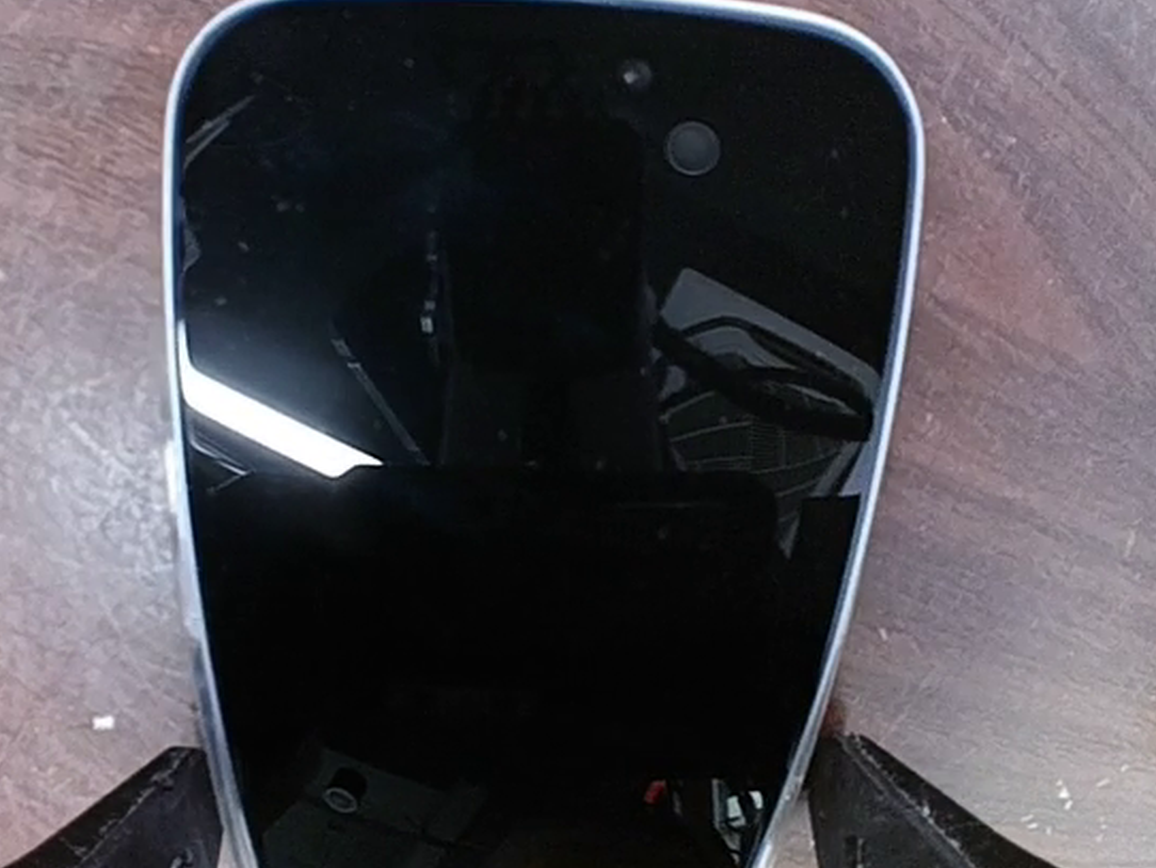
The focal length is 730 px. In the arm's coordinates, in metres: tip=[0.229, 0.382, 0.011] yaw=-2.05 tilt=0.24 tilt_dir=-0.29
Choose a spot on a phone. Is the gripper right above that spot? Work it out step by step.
Phone: at (542, 261)
Going straight down, the gripper lands at: (515, 798)
Gap right in the image ≈ 0.004 m
Gap up in the image ≈ 0.072 m
Image right, in the arm's axes = (cos(yaw), sin(yaw)) = (cos(-2.05), sin(-2.05)) = (-0.461, -0.887)
Image up, in the arm's axes = (-sin(yaw), cos(yaw)) = (0.887, -0.461)
Move = gap right × image right + gap up × image up = 0.004 × (-0.461, -0.887) + 0.072 × (0.887, -0.461) = (0.062, -0.037) m
New position = tip + move = (0.229, 0.382) + (0.062, -0.037) = (0.291, 0.345) m
Length of the move = √(0.062² + (-0.037)²) = 0.072 m
Lined up (within 0.02 m)? 0.072 ≥ 0.02, so no
